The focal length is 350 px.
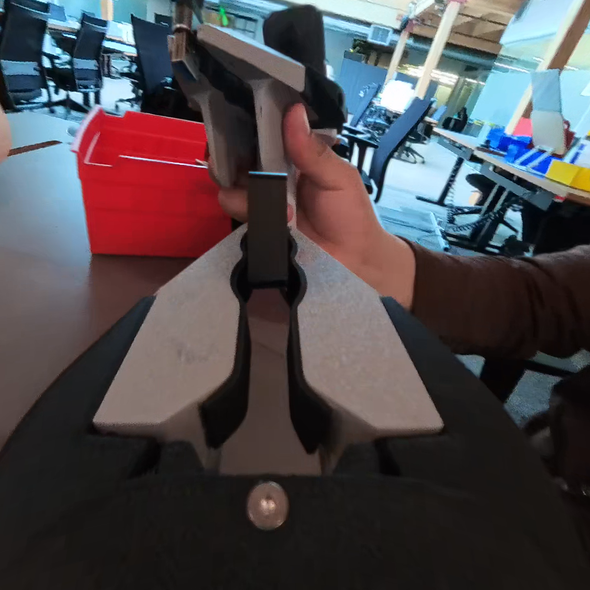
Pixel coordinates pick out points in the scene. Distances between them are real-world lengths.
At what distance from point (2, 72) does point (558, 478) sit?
301.7 cm

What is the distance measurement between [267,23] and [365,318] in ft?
0.852

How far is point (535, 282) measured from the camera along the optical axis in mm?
386

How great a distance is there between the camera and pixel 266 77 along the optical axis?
0.485 feet

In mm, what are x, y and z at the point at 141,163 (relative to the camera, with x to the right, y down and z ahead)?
(-131, -113, 274)

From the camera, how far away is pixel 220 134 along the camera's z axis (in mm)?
175

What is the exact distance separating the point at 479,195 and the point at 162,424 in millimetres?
4703

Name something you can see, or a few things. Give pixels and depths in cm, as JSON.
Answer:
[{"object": "dark flat USB hub", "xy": [265, 206], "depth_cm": 9.5}, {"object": "USB plug", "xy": [180, 46], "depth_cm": 12.1}, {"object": "red bin", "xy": [147, 187], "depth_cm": 29.1}]

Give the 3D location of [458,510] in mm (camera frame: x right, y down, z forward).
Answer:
(23, 30, 55)

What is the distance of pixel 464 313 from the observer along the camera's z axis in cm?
33.8

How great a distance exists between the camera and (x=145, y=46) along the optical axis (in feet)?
5.793

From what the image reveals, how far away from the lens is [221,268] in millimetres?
103

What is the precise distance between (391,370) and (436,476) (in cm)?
2.1

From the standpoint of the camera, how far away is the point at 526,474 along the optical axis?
63mm

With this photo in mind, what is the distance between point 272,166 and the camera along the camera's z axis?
17.0cm
